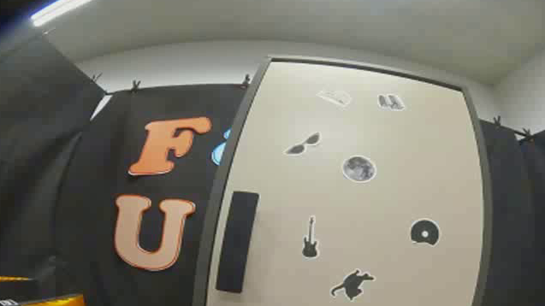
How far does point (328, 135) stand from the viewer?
388 mm

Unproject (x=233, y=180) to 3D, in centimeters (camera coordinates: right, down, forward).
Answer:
(-5.4, 4.2, 36.6)

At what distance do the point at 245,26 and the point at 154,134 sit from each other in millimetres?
1945

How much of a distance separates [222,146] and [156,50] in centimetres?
239.8

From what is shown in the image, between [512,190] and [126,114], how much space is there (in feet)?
5.745

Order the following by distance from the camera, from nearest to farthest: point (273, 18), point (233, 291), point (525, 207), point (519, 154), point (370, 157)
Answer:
point (233, 291), point (370, 157), point (525, 207), point (519, 154), point (273, 18)

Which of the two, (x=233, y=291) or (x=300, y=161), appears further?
(x=300, y=161)

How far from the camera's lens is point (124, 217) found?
853mm

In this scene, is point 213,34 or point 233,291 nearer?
point 233,291

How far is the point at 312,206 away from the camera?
0.333 meters

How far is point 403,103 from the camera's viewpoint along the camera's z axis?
0.415 m

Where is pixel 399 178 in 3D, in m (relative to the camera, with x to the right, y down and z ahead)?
(0.171, 0.033, 0.341)

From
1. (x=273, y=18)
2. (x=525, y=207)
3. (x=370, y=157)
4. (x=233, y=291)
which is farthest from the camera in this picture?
(x=273, y=18)

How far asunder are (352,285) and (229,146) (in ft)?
0.902

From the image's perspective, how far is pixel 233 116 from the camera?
1056mm

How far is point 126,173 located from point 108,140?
24.0 cm

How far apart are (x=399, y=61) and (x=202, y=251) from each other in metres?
2.691

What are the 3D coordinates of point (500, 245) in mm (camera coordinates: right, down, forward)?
(868, 335, 704)

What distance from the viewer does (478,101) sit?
6.857 feet

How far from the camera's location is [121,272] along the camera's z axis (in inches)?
30.07

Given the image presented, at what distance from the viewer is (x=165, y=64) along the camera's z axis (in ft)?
8.086

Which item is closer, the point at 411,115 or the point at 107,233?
the point at 411,115

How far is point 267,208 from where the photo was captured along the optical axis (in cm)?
33.9
